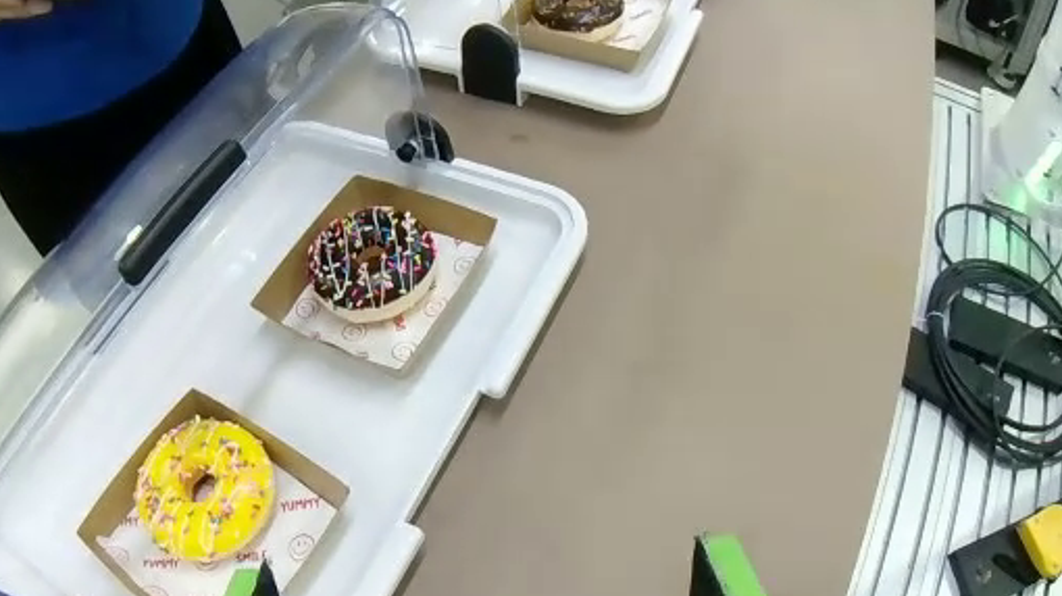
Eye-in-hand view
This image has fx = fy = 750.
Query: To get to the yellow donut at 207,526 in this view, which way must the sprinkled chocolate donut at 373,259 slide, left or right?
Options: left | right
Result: left
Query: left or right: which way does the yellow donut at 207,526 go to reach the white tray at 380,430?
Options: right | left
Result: right
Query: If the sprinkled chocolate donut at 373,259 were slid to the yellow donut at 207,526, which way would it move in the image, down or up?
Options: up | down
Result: down
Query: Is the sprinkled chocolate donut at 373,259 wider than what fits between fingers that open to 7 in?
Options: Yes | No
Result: No
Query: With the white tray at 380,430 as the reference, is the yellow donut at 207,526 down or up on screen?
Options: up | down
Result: down
